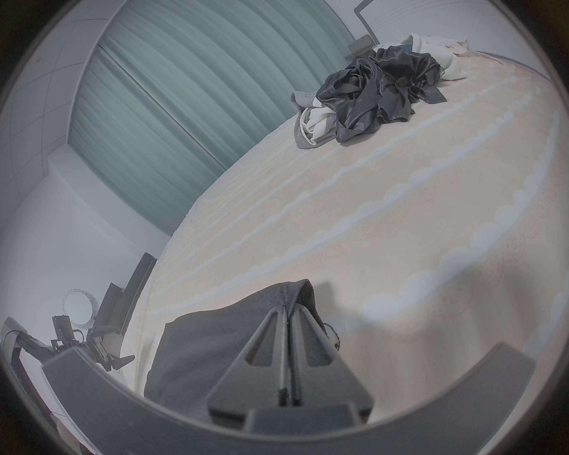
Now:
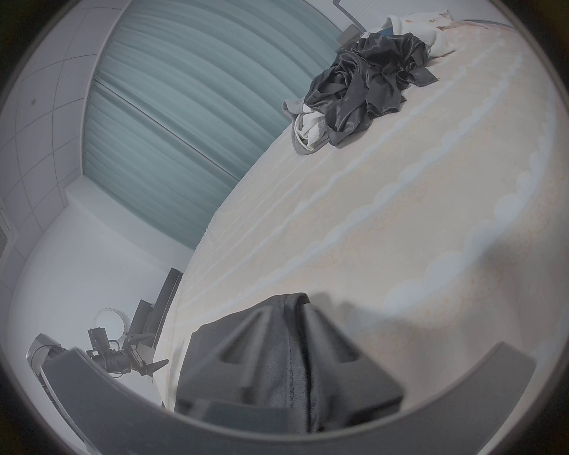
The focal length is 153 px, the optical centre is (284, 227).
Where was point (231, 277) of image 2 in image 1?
[216, 265]
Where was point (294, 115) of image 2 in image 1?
[301, 108]
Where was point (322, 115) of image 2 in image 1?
[332, 112]
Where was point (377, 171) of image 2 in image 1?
[386, 170]
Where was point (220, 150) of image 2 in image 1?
[210, 135]
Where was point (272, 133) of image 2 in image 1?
[267, 125]
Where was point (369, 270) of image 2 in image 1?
[382, 260]
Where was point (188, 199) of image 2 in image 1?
[170, 181]
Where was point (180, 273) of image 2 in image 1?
[154, 258]
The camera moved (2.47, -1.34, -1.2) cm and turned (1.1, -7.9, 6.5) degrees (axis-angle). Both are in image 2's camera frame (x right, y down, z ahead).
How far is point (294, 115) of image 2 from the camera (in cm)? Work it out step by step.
Match in image 1: (301, 108)
Lens distortion: too large to triangulate
Depth ≈ 30.1 cm
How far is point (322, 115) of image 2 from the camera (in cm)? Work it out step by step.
Match in image 1: (332, 112)
Lens distortion: too large to triangulate
Depth ≈ 22.9 cm
